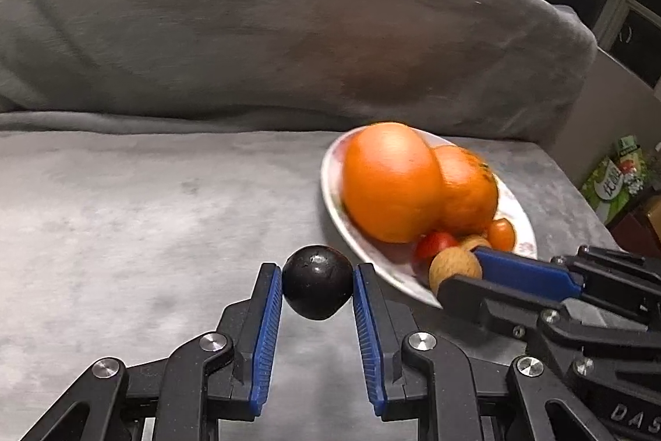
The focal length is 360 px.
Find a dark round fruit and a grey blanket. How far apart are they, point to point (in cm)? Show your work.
Dark round fruit: pixel (316, 282), depth ≈ 11.8 cm
Grey blanket: pixel (92, 214), depth ≈ 19.7 cm
Gap in the image plane ≈ 14.5 cm
Depth gap = 19.7 - 11.8 = 7.9 cm
Straight-line distance = sqrt(gap in the image plane^2 + depth gap^2) = sqrt(14.5^2 + 7.9^2) = 16.5 cm
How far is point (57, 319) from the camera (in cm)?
14.4
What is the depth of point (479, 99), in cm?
37.5
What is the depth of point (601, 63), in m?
0.412
